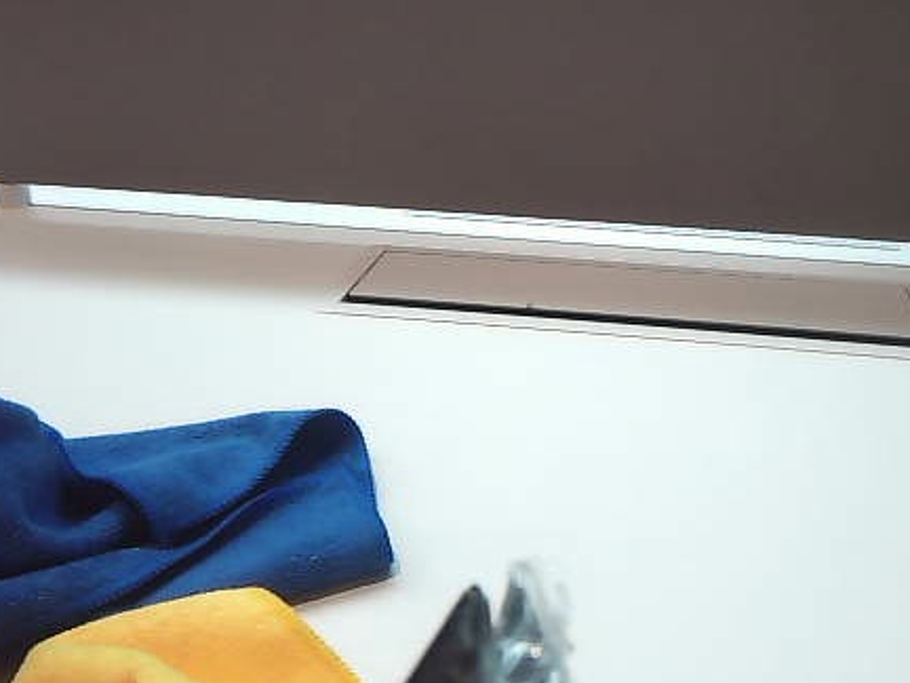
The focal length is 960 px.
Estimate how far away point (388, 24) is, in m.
0.678
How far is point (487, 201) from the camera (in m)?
0.718
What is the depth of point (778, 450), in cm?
47.3
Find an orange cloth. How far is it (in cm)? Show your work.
Pixel: (224, 665)
Edges: (24, 664), (344, 664)
Size in the image = 344 - 24 = 320 px
Actual size ~ 9.7 cm
Depth = focal length * actual size / size in the image = 960 * 9.7 / 320 = 29.1 cm
